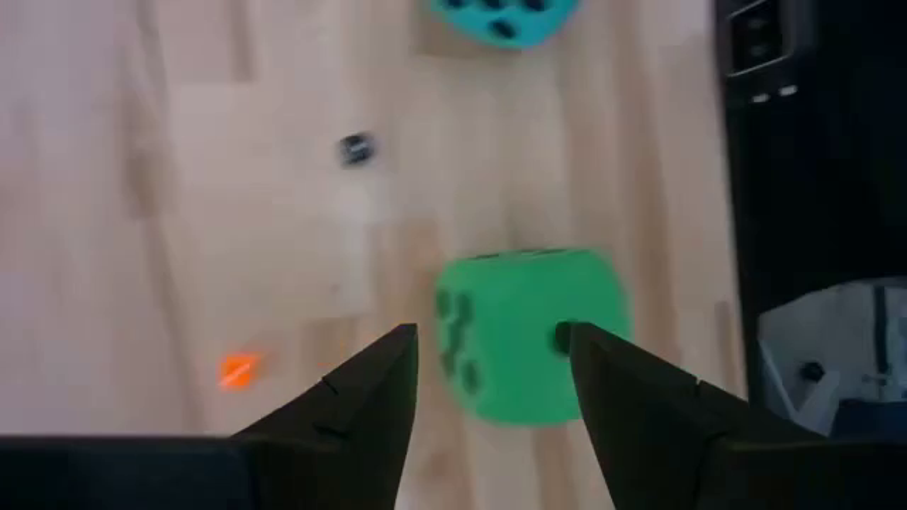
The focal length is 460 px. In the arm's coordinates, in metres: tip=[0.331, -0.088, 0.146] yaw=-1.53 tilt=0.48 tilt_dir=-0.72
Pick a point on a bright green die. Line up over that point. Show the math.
Bright green die: at (512, 291)
Where the gripper would land: (382, 291)
Gap right in the image ≈ 0.043 m
Gap up in the image ≈ 0.004 m
Image right, in the arm's axes = (cos(yaw), sin(yaw)) = (cos(-1.53), sin(-1.53)) = (0.041, -0.999)
Image up, in the arm's axes = (-sin(yaw), cos(yaw)) = (0.999, 0.041)
Move = gap right × image right + gap up × image up = 0.043 × (0.041, -0.999) + 0.004 × (0.999, 0.041) = (0.006, -0.043) m
Goal = tip + move = (0.331, -0.088) + (0.006, -0.043) = (0.337, -0.131) m
Length of the move = √(0.006² + (-0.043)²) = 0.043 m
Lined up to begin with (within 0.02 m)? 0.043 ≥ 0.02, so no
